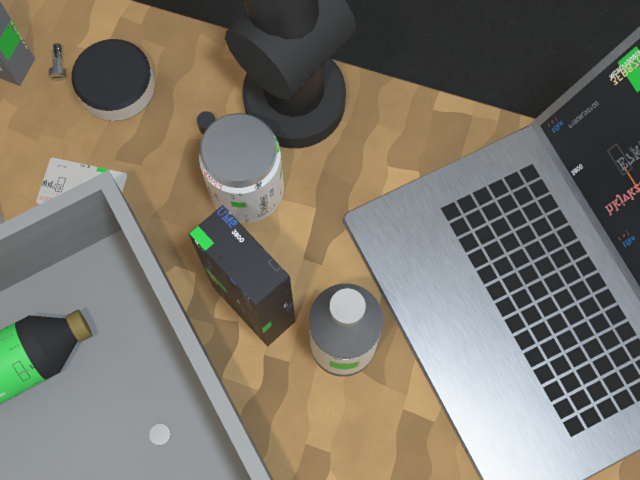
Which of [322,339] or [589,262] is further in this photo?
[589,262]

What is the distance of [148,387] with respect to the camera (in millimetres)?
935

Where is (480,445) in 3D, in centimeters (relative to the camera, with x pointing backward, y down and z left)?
(-90.9, 19.9, -15.6)

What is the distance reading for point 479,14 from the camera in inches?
69.08

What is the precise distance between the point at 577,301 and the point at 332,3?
15.20 inches

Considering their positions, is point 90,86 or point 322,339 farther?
point 90,86

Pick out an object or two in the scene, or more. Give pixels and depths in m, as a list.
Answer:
- bottle [344, 329]: 0.802 m
- bolt [57, 64]: 1.027 m

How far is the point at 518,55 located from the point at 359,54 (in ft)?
0.962

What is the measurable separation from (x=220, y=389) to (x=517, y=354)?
0.308 meters

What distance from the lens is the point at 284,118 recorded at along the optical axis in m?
0.985

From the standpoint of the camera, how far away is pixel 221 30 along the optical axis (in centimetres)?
105.5

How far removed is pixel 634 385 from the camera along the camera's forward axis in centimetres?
92.5

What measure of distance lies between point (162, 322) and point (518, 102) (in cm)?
97.0

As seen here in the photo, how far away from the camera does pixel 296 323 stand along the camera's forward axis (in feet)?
3.139

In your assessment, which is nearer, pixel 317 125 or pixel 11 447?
pixel 11 447

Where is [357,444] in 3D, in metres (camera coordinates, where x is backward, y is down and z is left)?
(-0.921, 0.201, -0.037)

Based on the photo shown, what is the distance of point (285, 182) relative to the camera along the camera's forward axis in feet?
3.286

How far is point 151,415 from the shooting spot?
0.927 meters
